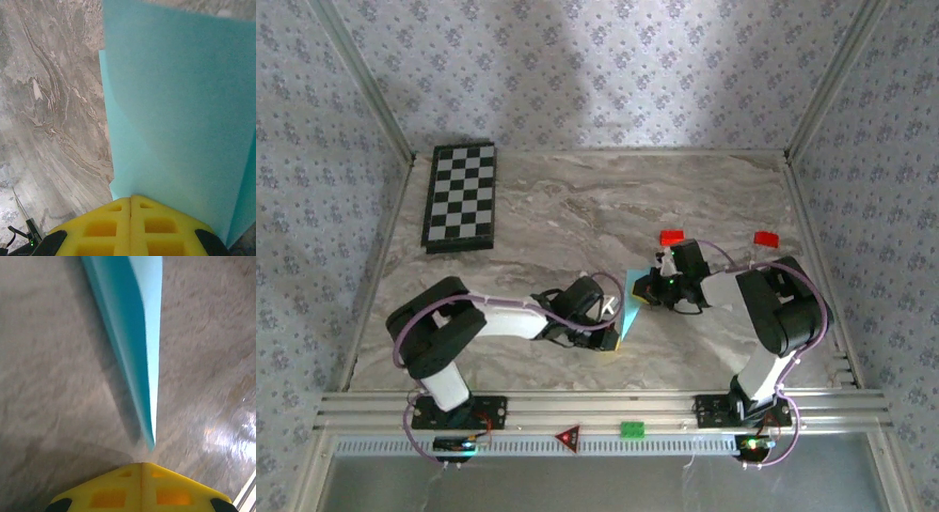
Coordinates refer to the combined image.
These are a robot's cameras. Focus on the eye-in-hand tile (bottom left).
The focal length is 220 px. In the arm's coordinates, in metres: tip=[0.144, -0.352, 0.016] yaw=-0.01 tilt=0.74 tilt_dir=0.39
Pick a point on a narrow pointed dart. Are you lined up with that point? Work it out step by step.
Narrow pointed dart: at (137, 342)
Spot straight below the gripper: (136, 474)
Gap right in the image ≈ -0.009 m
Gap up in the image ≈ 0.054 m
Image right, in the arm's axes = (cos(yaw), sin(yaw)) = (cos(-0.01), sin(-0.01)) = (1.000, -0.010)
Image up, in the arm's axes = (-sin(yaw), cos(yaw)) = (0.010, 1.000)
Move = gap right × image right + gap up × image up = -0.009 × (1.000, -0.010) + 0.054 × (0.010, 1.000) = (-0.008, 0.054) m
Target = tip + move = (0.144, -0.352) + (-0.008, 0.054) = (0.136, -0.298) m
Distance to move = √((-0.008)² + 0.054²) = 0.055 m
Lined up (within 0.02 m)? 0.055 ≥ 0.02, so no
